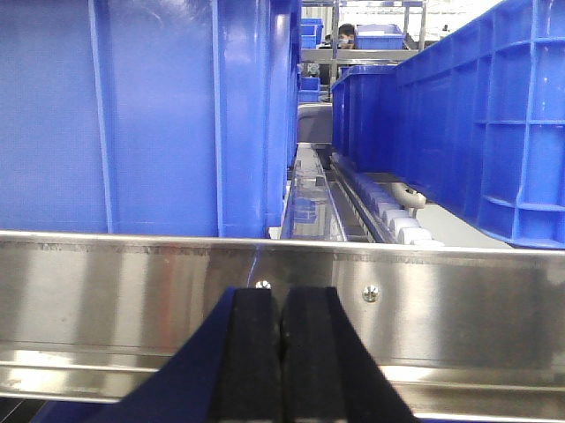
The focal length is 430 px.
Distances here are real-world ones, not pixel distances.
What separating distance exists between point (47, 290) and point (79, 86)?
120 millimetres

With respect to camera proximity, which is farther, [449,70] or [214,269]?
[449,70]

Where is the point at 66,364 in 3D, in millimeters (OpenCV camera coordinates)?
(-120, 100, 256)

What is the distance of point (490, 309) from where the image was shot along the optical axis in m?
0.24

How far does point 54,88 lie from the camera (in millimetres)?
257

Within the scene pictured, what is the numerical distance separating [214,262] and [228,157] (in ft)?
0.21

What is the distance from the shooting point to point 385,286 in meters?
0.24

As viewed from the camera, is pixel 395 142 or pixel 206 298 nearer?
pixel 206 298

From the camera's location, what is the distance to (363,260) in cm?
24.2

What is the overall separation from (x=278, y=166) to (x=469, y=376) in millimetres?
180

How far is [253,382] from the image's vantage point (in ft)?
0.24

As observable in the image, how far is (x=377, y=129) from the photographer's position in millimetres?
692

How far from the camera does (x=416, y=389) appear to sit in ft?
0.80

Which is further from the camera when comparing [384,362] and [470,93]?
[470,93]

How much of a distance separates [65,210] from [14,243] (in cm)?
3.4

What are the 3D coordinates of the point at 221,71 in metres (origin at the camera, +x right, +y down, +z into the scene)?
(-0.029, -0.069, 0.248)

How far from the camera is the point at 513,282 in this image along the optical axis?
242 mm

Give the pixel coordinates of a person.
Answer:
(346,36)
